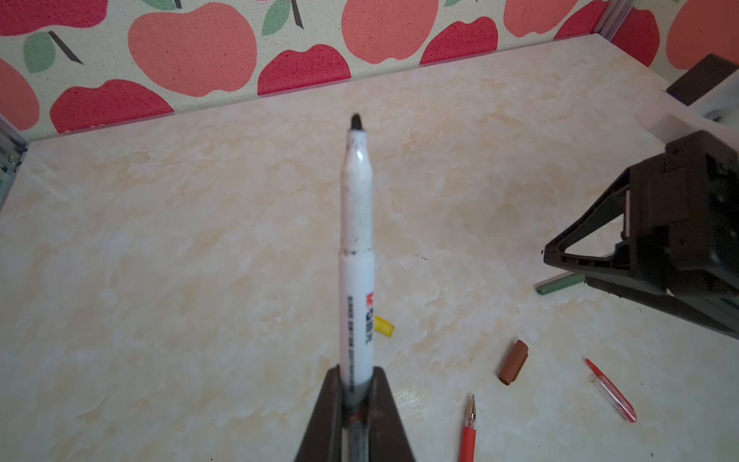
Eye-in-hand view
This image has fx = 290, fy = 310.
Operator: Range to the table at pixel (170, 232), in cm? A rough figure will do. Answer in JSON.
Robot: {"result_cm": 36}
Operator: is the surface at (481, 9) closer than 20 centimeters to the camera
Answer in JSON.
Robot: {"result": false}
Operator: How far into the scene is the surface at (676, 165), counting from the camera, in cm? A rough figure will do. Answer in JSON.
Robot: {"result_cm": 15}
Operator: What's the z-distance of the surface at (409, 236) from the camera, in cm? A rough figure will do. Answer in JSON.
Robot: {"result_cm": 37}
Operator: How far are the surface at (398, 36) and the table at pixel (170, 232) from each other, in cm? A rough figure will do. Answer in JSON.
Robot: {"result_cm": 51}
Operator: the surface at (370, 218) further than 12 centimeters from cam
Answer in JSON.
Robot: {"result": false}
